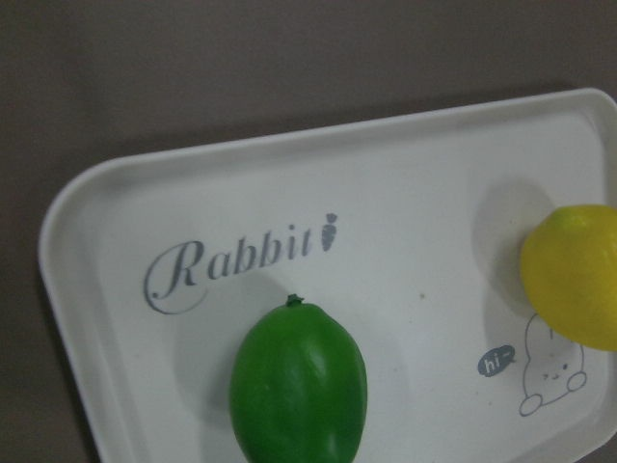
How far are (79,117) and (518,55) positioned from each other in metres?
0.216

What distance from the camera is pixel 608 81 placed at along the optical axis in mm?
270

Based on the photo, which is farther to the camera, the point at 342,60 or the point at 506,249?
the point at 506,249

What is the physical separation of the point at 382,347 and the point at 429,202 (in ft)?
0.252

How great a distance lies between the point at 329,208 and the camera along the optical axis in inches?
8.03

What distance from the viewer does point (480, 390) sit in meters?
0.255

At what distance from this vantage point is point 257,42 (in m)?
0.184

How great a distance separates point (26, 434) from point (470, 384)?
0.214 m

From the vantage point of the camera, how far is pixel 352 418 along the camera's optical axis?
0.155 metres

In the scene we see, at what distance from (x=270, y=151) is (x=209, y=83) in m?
0.036

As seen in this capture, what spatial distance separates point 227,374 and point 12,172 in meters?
0.113

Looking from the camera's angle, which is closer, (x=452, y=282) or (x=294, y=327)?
(x=294, y=327)

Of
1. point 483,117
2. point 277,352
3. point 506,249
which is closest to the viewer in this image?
point 277,352

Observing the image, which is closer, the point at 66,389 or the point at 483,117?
the point at 66,389

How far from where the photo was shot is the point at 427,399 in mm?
240

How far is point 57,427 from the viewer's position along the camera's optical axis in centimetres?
17.0

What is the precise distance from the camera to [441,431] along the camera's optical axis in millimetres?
246

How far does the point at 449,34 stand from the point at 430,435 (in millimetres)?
209

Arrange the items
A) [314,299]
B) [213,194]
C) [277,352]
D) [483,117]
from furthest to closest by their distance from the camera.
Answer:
[483,117] → [314,299] → [213,194] → [277,352]

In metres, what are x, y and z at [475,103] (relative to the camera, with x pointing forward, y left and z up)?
(0.232, -0.086, 0.067)

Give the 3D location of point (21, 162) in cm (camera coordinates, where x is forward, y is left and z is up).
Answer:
(15.6, 10.0, 2.5)

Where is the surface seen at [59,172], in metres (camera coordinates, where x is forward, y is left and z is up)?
(0.161, 0.090, 0.022)

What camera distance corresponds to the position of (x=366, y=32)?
0.203 m
